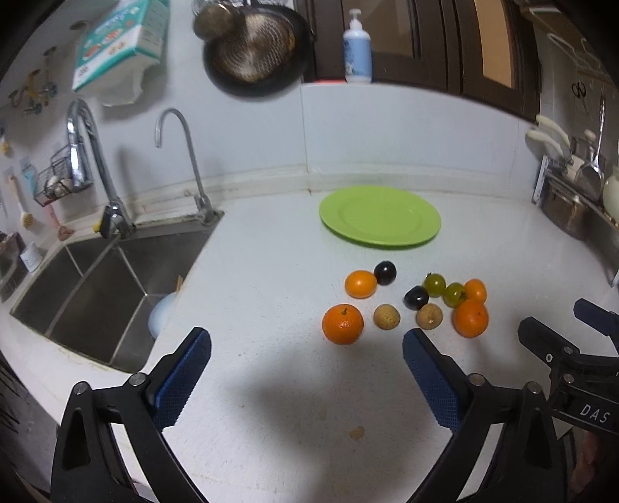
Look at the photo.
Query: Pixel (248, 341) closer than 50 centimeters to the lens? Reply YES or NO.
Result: YES.
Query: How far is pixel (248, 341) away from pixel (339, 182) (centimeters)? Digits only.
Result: 40.2
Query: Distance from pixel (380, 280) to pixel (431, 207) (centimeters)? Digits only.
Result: 22.6
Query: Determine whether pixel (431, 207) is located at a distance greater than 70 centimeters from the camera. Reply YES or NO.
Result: NO.
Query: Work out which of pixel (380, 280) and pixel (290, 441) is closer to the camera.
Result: pixel (290, 441)
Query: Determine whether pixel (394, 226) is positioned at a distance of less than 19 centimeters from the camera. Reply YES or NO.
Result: NO.
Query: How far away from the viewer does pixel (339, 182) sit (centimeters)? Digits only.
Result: 50.6
